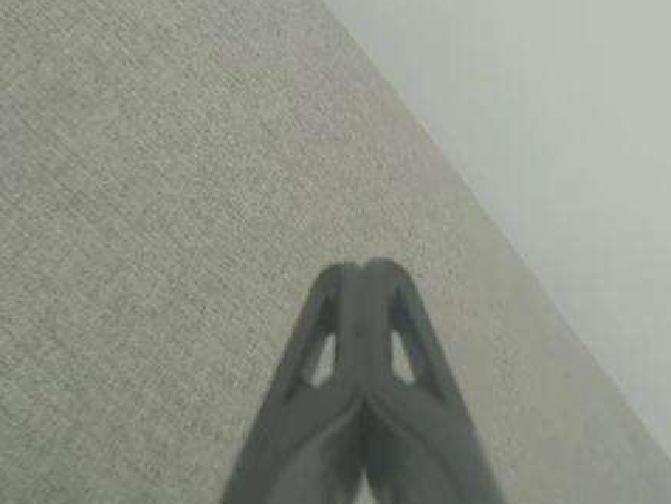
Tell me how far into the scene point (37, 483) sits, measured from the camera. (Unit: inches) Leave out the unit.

6.9

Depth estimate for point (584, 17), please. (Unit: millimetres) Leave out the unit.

596

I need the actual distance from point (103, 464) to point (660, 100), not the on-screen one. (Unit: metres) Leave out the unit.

0.581

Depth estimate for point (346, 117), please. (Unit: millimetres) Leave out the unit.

349

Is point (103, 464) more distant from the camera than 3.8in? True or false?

true

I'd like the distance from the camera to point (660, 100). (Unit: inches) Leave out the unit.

24.6

